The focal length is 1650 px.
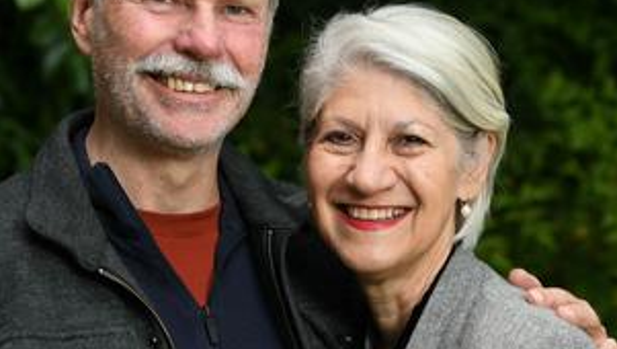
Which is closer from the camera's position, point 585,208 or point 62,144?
point 62,144

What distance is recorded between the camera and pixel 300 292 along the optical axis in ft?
8.35

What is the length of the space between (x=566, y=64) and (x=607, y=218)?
147 cm

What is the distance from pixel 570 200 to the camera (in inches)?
208

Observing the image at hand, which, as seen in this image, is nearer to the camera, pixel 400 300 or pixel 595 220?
pixel 400 300

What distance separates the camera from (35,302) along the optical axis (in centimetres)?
226

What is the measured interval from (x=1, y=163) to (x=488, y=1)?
2.65 m

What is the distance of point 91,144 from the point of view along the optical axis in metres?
2.54

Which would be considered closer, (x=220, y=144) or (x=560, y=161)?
(x=220, y=144)

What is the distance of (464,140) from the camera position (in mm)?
2496

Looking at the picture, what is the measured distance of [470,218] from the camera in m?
2.60

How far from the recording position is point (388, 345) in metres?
2.58

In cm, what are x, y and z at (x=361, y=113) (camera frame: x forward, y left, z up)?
(246, -8, 9)

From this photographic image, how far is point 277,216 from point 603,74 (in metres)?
3.48

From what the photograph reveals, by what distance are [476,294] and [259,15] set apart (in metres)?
0.53

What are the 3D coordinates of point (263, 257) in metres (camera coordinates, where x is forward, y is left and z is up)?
(2.56, 0.07, -0.13)

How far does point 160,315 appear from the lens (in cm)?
235

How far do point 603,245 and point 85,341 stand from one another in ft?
10.3

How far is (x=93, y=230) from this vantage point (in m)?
2.32

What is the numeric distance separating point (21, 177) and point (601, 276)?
299cm

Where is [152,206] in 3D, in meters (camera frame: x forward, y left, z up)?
(2.49, 0.24, -0.05)
